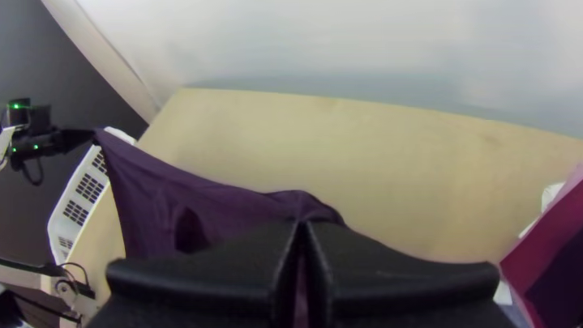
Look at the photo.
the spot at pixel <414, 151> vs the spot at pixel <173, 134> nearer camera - the spot at pixel <414, 151>
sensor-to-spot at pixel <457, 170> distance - 34.4 cm
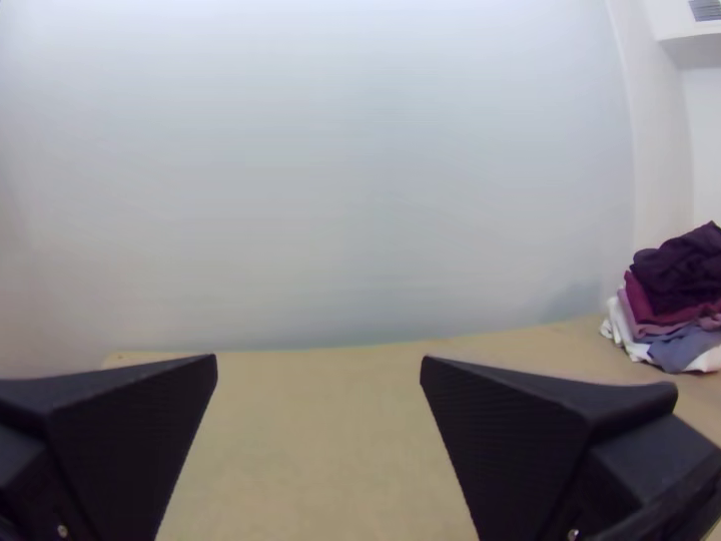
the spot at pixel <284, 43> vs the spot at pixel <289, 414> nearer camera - the spot at pixel <289, 414>
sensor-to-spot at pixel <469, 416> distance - 8.1 cm
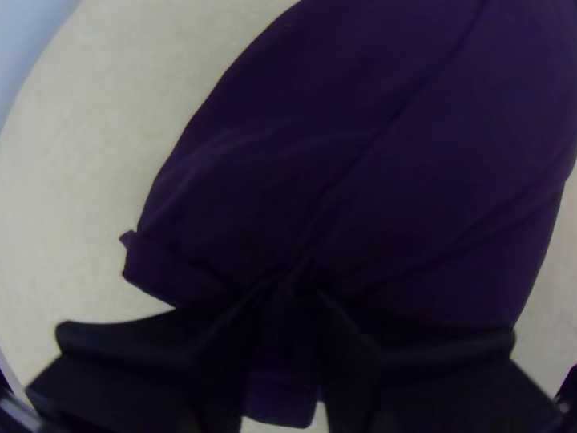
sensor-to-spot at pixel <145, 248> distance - 13.5 cm
